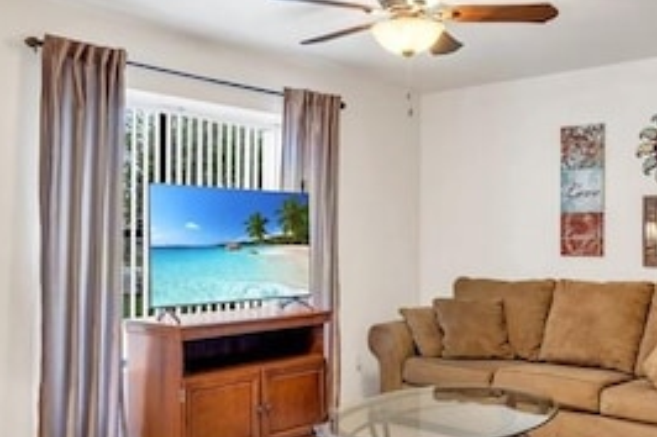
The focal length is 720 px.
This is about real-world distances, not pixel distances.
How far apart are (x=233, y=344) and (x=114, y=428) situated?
82 centimetres

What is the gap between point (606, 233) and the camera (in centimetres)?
476

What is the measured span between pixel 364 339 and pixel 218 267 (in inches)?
65.8

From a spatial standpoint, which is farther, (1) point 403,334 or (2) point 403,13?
(1) point 403,334

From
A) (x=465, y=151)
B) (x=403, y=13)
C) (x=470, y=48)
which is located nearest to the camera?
(x=403, y=13)

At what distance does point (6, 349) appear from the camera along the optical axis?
11.4ft

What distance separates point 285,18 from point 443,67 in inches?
57.9

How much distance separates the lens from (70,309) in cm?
353

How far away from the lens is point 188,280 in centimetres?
382

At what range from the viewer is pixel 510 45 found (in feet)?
14.2

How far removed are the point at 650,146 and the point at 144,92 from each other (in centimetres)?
314

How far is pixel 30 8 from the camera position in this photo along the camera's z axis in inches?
141

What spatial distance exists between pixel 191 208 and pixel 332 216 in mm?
1224

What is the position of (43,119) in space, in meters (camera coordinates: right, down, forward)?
(-1.34, -0.46, 3.50)

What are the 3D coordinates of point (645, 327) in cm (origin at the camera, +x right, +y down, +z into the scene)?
(191, 65, 422)

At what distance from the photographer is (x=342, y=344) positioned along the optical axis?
16.6 feet

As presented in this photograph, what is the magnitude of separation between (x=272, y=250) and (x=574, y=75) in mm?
2443

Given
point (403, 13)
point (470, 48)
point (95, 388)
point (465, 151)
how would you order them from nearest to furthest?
1. point (403, 13)
2. point (95, 388)
3. point (470, 48)
4. point (465, 151)

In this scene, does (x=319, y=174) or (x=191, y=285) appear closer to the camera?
(x=191, y=285)

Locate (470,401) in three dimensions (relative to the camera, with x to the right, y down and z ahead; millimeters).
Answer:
(673, 862, 3343)

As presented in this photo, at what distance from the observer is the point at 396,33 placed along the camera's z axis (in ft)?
9.65

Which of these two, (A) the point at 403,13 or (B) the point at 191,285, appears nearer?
(A) the point at 403,13

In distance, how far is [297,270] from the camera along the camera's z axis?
4.39 m
